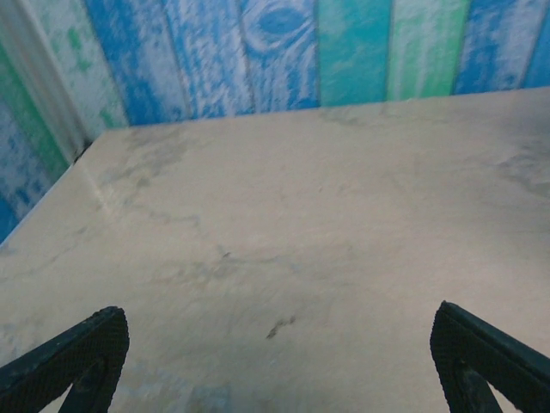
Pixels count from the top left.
**What distance is there between pixel (219, 233) and pixel (307, 280)? I need it in centimeters. Return JSON.**
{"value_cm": 9}

**If you measured straight from pixel (282, 90) to pixel (248, 114) with a ruler, what would you get? I need it in centimeters. Return JSON.**
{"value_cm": 6}

**Pixel (519, 68) to pixel (76, 334), how far? I need it in centimeters. Return JSON.**
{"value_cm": 58}

